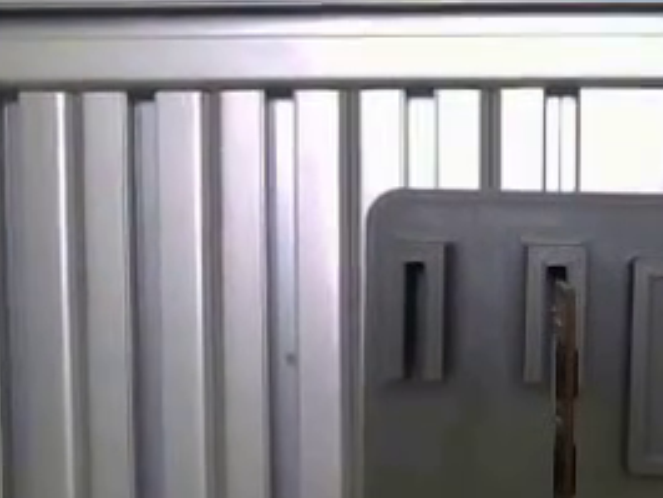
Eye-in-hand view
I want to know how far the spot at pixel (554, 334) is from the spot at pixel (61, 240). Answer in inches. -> Straight line: 5.7 in.
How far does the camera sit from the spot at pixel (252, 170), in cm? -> 28.9 cm from the camera.
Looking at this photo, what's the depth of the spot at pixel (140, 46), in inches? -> About 11.6 in from the camera.
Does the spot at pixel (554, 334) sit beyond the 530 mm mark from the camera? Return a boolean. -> false
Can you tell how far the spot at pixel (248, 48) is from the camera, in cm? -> Looks like 28.9 cm.
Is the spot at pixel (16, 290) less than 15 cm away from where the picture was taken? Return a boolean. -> false
